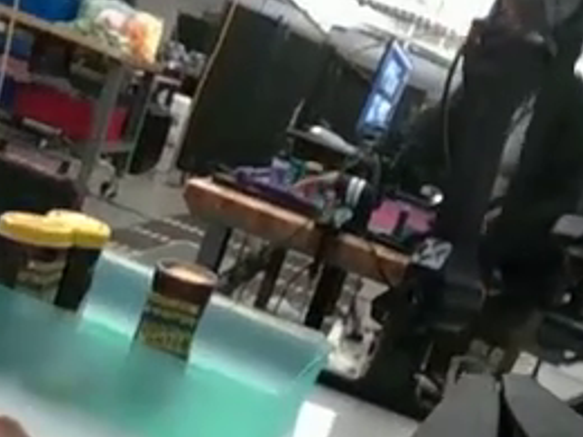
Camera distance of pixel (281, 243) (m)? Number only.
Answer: 1.82
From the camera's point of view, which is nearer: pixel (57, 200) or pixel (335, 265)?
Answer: pixel (335, 265)
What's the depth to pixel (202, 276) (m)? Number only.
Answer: 0.59
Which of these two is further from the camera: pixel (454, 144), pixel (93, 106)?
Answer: pixel (93, 106)
